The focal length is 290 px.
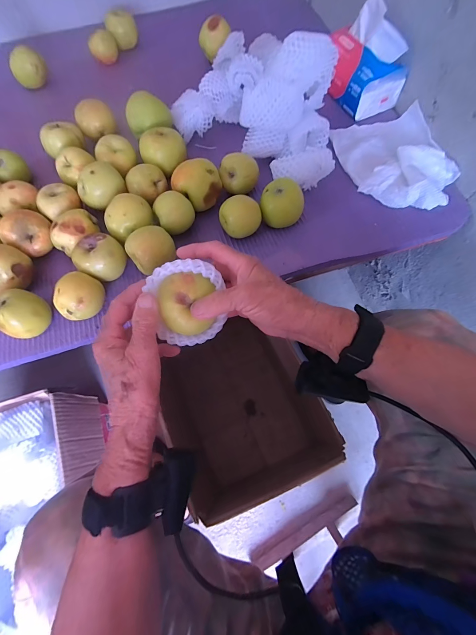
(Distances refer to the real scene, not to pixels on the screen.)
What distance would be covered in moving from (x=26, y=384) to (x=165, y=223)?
0.702 metres

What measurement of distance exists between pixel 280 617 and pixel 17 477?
1.506 feet

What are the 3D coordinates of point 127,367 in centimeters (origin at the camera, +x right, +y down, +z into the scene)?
(-9.5, 4.3, 24.6)

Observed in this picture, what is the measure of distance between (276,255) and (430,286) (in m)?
0.360

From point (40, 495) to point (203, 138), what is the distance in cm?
66.4

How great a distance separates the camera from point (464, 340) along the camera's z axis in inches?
11.96

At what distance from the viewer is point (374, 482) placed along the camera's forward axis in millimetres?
383

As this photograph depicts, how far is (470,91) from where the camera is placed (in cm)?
39.4

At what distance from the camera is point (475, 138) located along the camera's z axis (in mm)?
405

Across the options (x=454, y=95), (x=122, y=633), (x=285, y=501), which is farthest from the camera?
(x=285, y=501)

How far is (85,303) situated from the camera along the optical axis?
0.354m

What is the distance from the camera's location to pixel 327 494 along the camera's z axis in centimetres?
67.0

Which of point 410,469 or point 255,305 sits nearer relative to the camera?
point 255,305

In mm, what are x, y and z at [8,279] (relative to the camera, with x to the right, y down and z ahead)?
(-296, -50, 370)

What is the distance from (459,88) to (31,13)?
2.854ft

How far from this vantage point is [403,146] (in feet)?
1.488

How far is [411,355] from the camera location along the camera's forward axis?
0.856 ft

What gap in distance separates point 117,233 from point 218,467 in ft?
1.797

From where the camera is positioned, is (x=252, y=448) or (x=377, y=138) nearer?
(x=377, y=138)

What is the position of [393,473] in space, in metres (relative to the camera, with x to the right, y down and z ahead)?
(0.189, 0.190, 0.348)

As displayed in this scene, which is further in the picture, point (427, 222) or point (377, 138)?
point (377, 138)

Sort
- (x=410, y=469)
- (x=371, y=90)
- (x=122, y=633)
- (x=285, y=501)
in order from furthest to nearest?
1. (x=285, y=501)
2. (x=371, y=90)
3. (x=410, y=469)
4. (x=122, y=633)

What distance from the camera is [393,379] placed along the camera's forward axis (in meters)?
0.266
